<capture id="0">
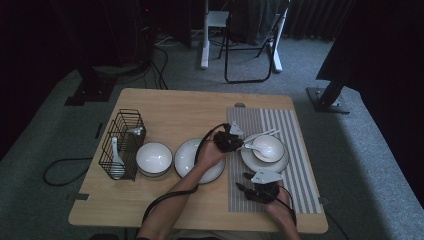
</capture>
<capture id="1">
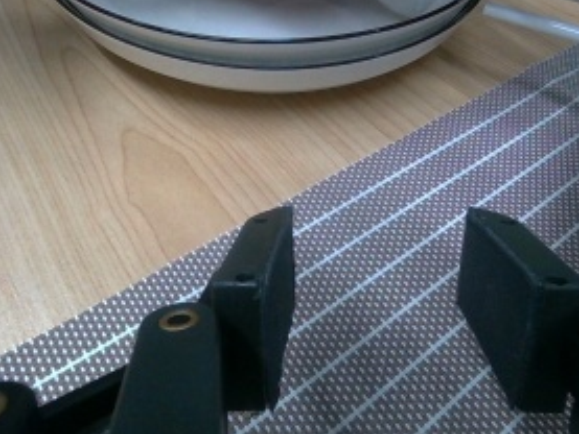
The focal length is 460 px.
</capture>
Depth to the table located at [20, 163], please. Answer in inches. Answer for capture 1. 6.2 inches
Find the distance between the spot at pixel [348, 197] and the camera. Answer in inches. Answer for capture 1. 5.8 inches
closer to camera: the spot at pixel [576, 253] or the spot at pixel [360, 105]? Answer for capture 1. the spot at pixel [576, 253]
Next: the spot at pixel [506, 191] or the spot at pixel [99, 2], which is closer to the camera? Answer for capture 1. the spot at pixel [506, 191]
